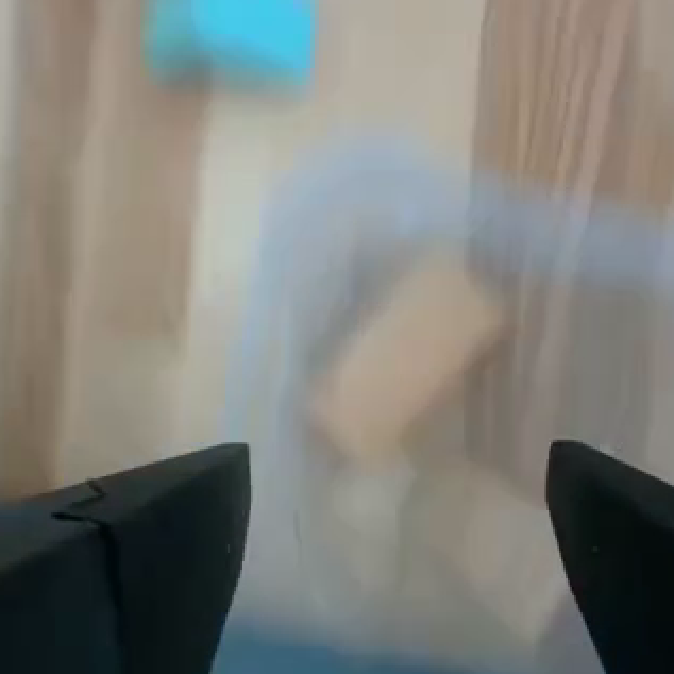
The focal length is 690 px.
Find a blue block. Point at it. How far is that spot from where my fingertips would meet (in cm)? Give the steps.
Where the fingertips would meet: pixel (398, 476), depth ≈ 11.0 cm
Blue block: pixel (230, 15), depth ≈ 21.5 cm
Ahead = object depth - fingertip depth = 21.5 - 11.0 = 10.5 cm
Right of the fingertips ≈ -4.3 cm
Down from the fingertips ≈ -12.6 cm
Distance = √(ahead² + right² + down²) = √(10.5² + (-4.3)² + (-12.6)²) = 17.0 cm
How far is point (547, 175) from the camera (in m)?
0.219
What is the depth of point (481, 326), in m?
0.226
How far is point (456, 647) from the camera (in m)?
0.235
